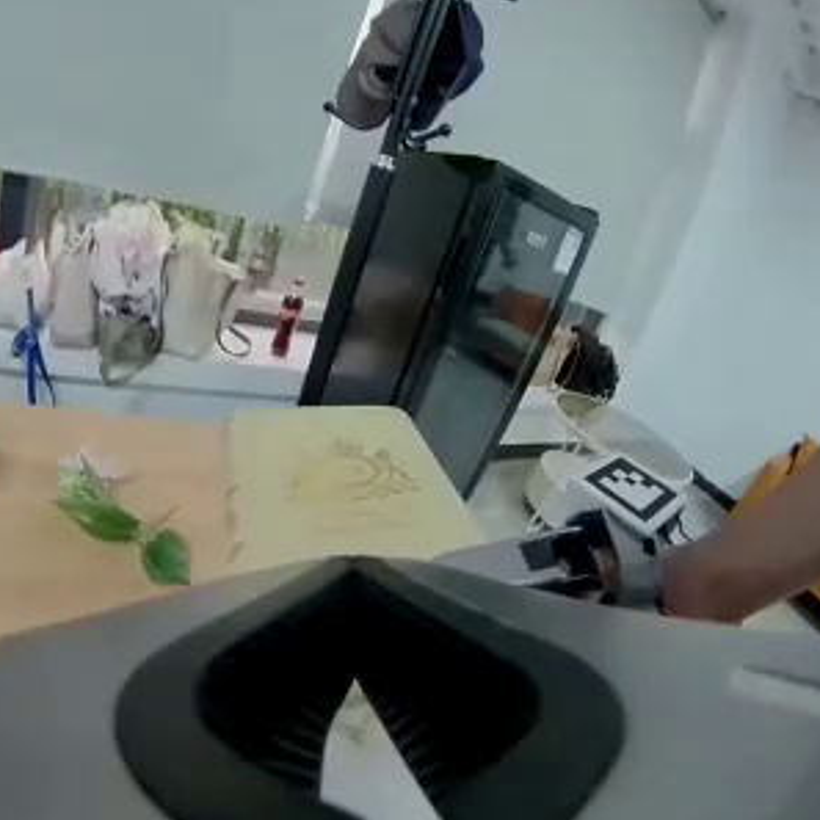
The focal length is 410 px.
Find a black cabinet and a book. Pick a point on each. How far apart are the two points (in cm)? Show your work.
Black cabinet: at (465, 321), depth ≈ 85.0 cm
Book: at (340, 481), depth ≈ 27.6 cm
Gap across the image ≈ 28.7 cm
Depth gap = 85.0 − 27.6 = 57.4 cm
Total distance = √(gap across the image² + depth gap²) = √(28.7² + 57.4²) = 64.2 cm
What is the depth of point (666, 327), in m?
2.29
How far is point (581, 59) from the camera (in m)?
1.30
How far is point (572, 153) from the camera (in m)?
1.49
